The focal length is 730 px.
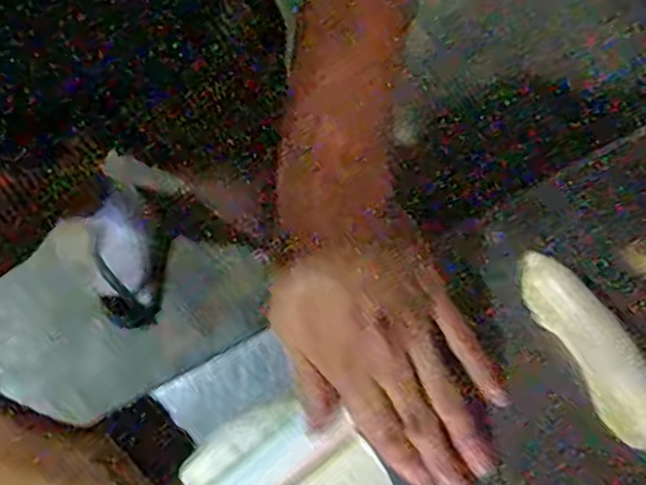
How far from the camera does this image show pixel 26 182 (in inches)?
13.62

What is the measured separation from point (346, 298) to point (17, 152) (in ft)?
0.562

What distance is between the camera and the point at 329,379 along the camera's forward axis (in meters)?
0.367

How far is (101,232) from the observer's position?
14.11 inches

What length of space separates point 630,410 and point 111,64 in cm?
32.2

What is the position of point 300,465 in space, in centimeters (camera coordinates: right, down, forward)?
(-1.2, 12.1, 39.3)

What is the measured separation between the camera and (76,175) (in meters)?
0.352

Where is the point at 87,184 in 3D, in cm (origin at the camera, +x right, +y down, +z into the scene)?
(-11.5, -2.8, 35.4)

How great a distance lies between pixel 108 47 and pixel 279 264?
13.1 cm

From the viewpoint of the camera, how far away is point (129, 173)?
356mm

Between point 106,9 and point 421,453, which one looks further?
point 421,453

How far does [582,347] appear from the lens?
0.400 m

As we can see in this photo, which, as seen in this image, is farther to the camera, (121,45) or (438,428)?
(438,428)

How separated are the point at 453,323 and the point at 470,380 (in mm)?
35

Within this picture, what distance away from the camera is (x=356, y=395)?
14.42 inches

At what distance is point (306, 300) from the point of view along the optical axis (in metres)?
0.367

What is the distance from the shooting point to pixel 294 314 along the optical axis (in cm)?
36.9

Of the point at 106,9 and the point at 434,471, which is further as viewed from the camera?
the point at 434,471

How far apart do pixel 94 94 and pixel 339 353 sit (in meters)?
0.173

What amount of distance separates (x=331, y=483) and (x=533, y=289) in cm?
15.6

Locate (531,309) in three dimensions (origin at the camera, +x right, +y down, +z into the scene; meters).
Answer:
(0.119, 0.038, 0.413)
